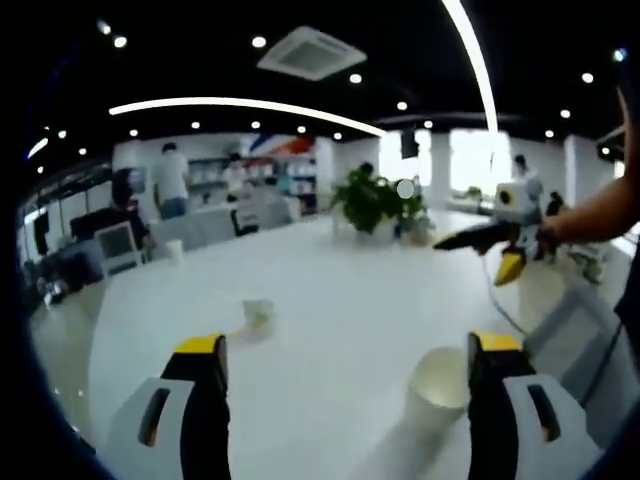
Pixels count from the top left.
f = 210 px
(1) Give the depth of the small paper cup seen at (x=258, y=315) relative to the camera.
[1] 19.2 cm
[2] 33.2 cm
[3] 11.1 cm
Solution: 2
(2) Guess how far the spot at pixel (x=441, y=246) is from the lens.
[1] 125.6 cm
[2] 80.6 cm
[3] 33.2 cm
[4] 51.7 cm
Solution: 3
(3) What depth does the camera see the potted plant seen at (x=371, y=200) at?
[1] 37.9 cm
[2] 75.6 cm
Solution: 2
